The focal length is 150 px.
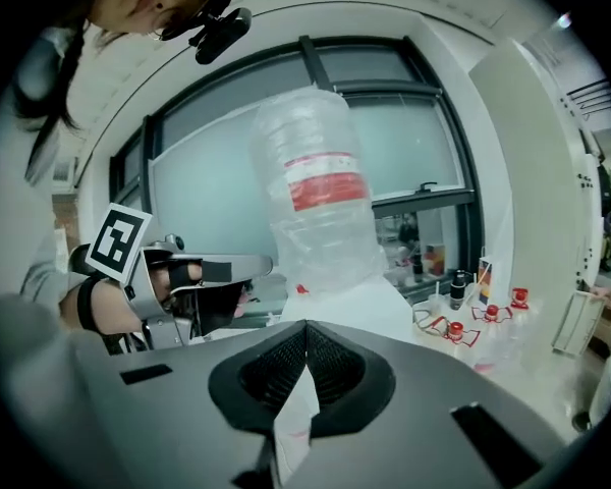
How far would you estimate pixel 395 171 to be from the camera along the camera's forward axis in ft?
2.721

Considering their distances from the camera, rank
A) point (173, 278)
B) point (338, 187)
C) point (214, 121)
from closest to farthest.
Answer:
point (173, 278) → point (338, 187) → point (214, 121)

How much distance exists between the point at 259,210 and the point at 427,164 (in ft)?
3.822

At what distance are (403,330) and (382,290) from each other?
104 millimetres

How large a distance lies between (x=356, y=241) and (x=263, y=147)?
28.7 centimetres

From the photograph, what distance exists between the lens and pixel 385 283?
375 millimetres

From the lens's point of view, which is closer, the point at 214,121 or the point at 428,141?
the point at 428,141

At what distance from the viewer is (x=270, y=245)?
1021 millimetres

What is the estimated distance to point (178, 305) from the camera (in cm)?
14.9

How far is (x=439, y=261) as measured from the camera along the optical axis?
1083 mm

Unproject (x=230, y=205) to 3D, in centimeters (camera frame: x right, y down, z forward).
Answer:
(-52.4, -27.6, 100.5)

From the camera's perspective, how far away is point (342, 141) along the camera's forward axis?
283 mm

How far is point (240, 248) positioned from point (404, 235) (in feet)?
4.148

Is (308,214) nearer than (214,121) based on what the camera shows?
Yes

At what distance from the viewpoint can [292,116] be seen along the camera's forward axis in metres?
0.259

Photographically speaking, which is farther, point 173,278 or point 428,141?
point 428,141

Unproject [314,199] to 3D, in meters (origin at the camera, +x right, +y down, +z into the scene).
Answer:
(0.016, -0.086, 0.285)

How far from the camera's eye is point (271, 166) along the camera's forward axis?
0.993 feet

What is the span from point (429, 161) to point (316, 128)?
1008 millimetres

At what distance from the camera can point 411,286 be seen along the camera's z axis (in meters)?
1.086

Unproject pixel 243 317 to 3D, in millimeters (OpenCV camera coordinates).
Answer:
(-515, 604, 1158)

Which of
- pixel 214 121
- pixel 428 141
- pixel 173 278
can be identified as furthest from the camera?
pixel 214 121

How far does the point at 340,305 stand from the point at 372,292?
0.082 meters
